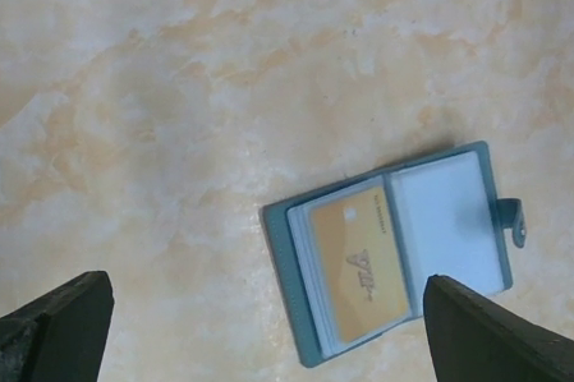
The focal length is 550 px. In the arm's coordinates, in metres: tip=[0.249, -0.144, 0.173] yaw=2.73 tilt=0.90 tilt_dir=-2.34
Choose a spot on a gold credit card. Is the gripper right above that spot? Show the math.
Gold credit card: at (350, 221)
Spot straight below the gripper: (143, 243)
Error right in the picture ≈ 0.122 m
Error up in the picture ≈ 0.010 m
Picture right, in the arm's axes = (cos(yaw), sin(yaw)) = (cos(2.73), sin(2.73)) = (-0.916, 0.400)
Picture up, in the arm's axes = (-sin(yaw), cos(yaw)) = (-0.400, -0.916)
Move = error right × picture right + error up × picture up = 0.122 × (-0.916, 0.400) + 0.010 × (-0.400, -0.916) = (-0.116, 0.040) m
New position = tip + move = (0.249, -0.144) + (-0.116, 0.040) = (0.133, -0.104) m
Length of the move = √((-0.116)² + 0.040²) = 0.123 m
Lined up (within 0.02 m)? 0.123 ≥ 0.02, so no
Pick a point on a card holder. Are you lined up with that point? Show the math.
Card holder: at (448, 215)
Spot straight below the gripper: (143, 243)
Error right in the picture ≈ 0.190 m
Error up in the picture ≈ 0.013 m
Picture right, in the arm's axes = (cos(yaw), sin(yaw)) = (cos(2.73), sin(2.73)) = (-0.916, 0.400)
Picture up, in the arm's axes = (-sin(yaw), cos(yaw)) = (-0.400, -0.916)
Move = error right × picture right + error up × picture up = 0.190 × (-0.916, 0.400) + 0.013 × (-0.400, -0.916) = (-0.179, 0.064) m
New position = tip + move = (0.249, -0.144) + (-0.179, 0.064) = (0.070, -0.080) m
Length of the move = √((-0.179)² + 0.064²) = 0.190 m
Lined up (within 0.02 m)? 0.190 ≥ 0.02, so no
